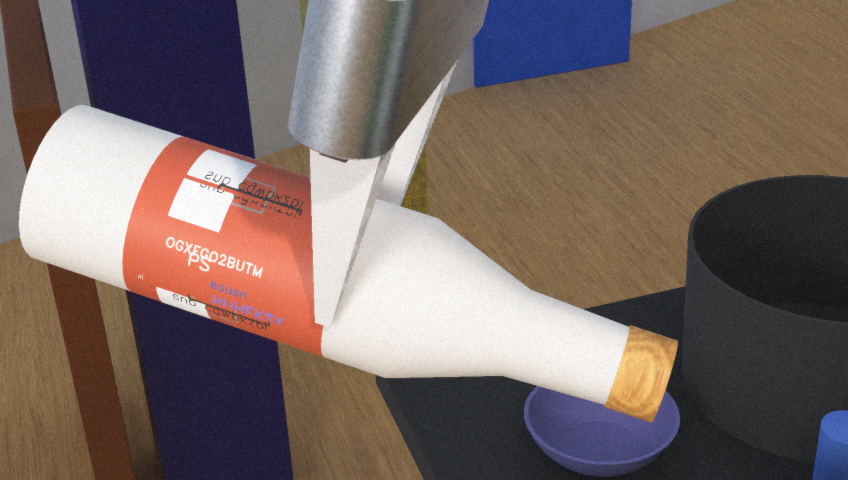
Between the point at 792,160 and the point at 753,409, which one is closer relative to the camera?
the point at 753,409

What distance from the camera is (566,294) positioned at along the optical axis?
108.44 inches

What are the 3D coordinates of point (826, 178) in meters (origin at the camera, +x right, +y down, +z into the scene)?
(0.302, -0.046, 0.951)

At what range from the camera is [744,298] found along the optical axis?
2.677 feet

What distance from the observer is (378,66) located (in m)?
0.339

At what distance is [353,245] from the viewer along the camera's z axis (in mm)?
399

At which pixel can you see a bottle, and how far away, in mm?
(262, 275), 431 mm

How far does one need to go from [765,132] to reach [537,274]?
3.086ft

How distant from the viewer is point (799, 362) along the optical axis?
81.2 cm

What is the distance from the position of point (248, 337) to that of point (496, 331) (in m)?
1.551

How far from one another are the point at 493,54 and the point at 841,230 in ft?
9.059

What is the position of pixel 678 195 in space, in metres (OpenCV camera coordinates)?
(0.624, -0.109, 3.113)

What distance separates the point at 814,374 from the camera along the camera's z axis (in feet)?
2.663

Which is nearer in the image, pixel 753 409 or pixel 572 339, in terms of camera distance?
pixel 572 339

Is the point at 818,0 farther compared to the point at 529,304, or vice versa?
the point at 818,0

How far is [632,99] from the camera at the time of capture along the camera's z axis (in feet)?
11.823

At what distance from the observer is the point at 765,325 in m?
0.813

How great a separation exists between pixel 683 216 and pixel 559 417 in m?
2.211
